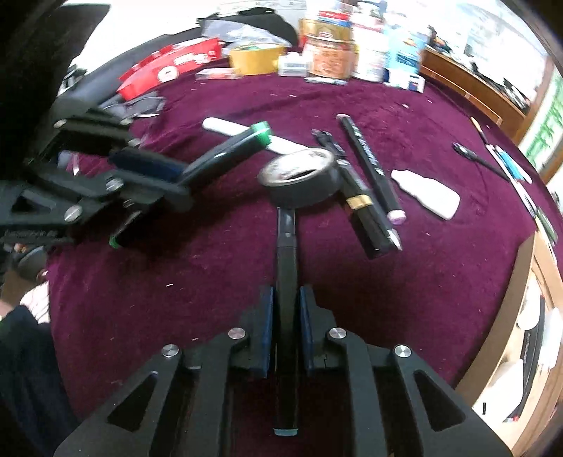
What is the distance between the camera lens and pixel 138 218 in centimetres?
13.3

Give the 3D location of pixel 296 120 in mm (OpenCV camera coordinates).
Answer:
(16, -132, 219)

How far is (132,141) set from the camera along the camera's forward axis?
10.3 centimetres

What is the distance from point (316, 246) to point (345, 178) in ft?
0.192

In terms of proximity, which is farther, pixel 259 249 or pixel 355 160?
pixel 355 160

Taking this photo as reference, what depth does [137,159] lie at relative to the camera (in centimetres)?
10.1

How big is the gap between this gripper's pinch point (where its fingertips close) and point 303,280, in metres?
0.016

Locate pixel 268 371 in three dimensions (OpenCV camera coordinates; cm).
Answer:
(-0.5, 4.8, 6.7)

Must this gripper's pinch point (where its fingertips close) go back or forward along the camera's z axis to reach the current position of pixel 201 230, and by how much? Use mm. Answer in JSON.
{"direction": "forward", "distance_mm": 21}

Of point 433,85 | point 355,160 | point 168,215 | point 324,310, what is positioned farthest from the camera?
point 433,85

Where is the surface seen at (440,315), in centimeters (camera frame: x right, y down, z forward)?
(11.3, 5.6, 11.6)

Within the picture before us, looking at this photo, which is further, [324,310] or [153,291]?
[153,291]

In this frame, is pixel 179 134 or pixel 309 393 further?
pixel 179 134

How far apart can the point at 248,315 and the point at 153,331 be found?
0.255 feet

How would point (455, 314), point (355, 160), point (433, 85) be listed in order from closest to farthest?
1. point (455, 314)
2. point (355, 160)
3. point (433, 85)

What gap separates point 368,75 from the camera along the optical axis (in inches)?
11.61

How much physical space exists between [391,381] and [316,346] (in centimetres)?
3.1

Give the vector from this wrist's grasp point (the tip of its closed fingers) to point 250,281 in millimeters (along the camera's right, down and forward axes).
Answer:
(-22, -9, 3)

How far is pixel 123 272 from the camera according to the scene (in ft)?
0.433

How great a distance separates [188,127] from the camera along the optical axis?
0.215 metres

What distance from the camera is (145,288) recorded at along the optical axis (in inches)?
5.01

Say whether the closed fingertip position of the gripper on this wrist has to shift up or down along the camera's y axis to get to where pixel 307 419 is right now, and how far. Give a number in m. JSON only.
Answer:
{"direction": "down", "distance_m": 0.067}

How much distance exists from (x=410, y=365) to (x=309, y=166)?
0.121 meters

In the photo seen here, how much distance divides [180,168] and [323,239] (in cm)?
10.5

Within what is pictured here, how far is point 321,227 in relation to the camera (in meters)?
0.151

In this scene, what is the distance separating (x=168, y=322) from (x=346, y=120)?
246 millimetres

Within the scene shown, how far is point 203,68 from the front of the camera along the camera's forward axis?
333 mm
